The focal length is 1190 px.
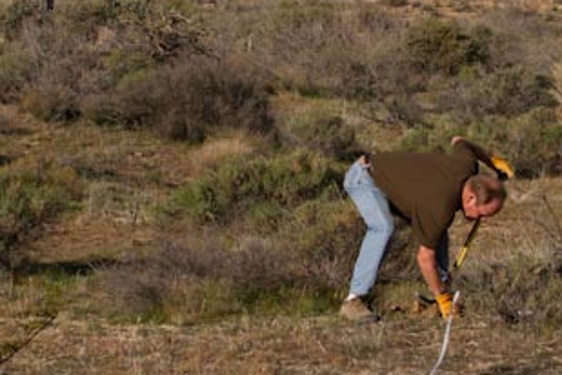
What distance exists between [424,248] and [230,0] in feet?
132

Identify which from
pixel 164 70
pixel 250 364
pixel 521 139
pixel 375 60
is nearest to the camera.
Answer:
pixel 250 364

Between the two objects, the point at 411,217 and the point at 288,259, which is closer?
the point at 411,217

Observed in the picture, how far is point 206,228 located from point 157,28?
35.5 feet

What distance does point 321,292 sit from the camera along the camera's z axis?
382 inches

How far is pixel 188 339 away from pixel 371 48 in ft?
50.3

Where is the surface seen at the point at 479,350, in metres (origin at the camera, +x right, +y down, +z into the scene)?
(1.33, 1.08, 8.05)

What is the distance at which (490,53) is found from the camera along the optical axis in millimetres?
24793

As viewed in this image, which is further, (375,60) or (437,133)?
(375,60)

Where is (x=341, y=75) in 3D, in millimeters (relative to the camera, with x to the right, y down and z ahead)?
(1116, -2080, 22110)

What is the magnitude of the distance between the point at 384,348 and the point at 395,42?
16855 millimetres

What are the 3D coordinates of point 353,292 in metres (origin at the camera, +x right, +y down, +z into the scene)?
(0.53, 0.75, 8.73)

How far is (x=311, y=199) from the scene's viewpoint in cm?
1264

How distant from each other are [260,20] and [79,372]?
21.0 metres

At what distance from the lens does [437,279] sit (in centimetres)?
807

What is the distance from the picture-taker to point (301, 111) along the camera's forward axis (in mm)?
18441

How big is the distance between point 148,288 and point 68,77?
1037 cm

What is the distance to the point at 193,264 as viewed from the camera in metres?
9.68

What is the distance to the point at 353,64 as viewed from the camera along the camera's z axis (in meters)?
22.3

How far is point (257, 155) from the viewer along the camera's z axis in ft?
49.3

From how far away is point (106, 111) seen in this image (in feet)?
59.6

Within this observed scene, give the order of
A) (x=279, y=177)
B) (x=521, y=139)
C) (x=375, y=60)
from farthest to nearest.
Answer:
(x=375, y=60)
(x=521, y=139)
(x=279, y=177)

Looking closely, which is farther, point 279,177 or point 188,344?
point 279,177
